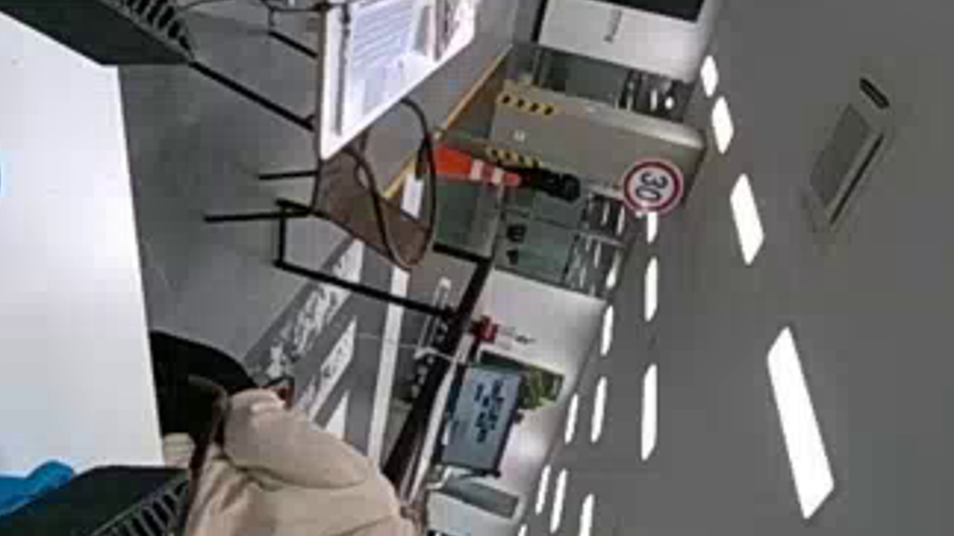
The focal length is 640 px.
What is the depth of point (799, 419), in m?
3.46
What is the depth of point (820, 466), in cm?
314.5
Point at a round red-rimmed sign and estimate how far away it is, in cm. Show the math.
Position in the image: (655, 178)
Edges: (622, 187), (681, 187)
Size in pixels = 681 − 622 = 59 px
Physical size ≈ 43.8 cm
Depth = focal length × physical size / size in pixels = 640 × 43.8 / 59 = 475.1 cm
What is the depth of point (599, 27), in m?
9.05
